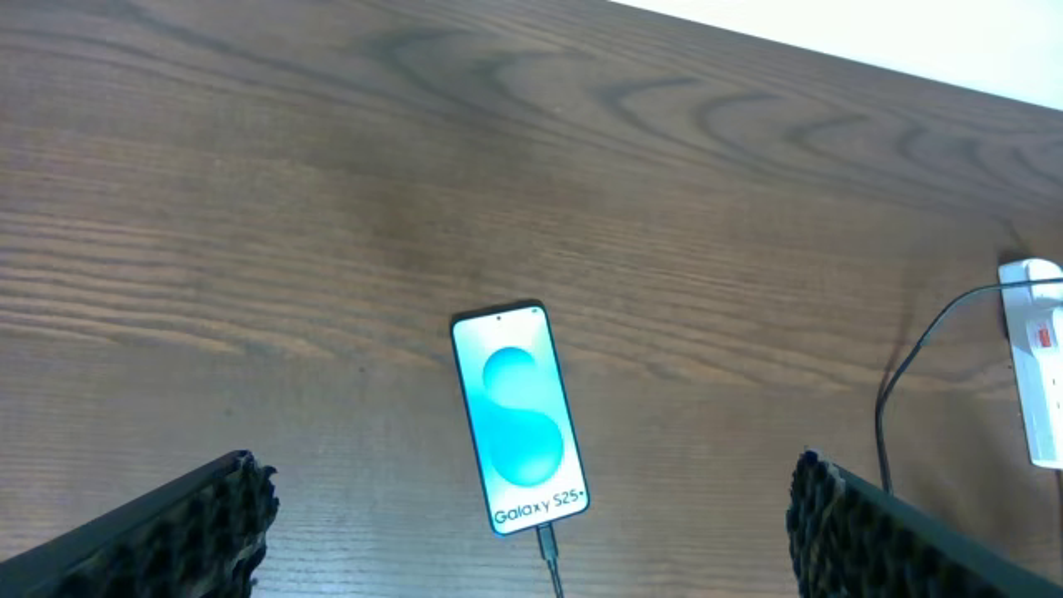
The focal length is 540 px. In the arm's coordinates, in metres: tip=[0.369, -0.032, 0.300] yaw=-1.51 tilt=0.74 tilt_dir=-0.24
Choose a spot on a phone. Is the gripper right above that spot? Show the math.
Phone: at (533, 479)
Going straight down, the gripper lands at: (419, 448)
Error right in the picture ≈ 0.082 m
Error up in the picture ≈ -0.020 m
Picture right, in the arm's axes = (cos(yaw), sin(yaw)) = (cos(-1.51), sin(-1.51)) = (0.061, -0.998)
Picture up, in the arm's axes = (-sin(yaw), cos(yaw)) = (0.998, 0.061)
Move = error right × picture right + error up × picture up = 0.082 × (0.061, -0.998) + (-0.020) × (0.998, 0.061) = (-0.015, -0.083) m
Goal = tip + move = (0.369, -0.032) + (-0.015, -0.083) = (0.354, -0.115) m
Distance to move = √((-0.015)² + (-0.083)²) = 0.084 m
Lined up (within 0.02 m)? 0.084 ≥ 0.02, so no
